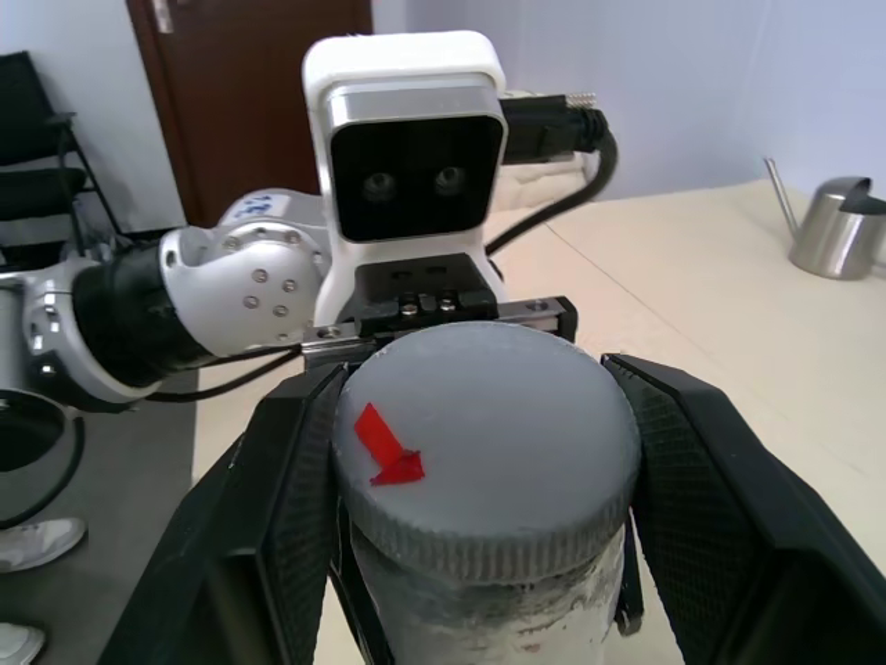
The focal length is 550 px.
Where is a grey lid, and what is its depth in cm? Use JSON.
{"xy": [521, 428], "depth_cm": 8.3}
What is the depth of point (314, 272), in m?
0.221
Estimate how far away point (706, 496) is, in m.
0.065
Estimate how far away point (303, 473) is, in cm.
7.1
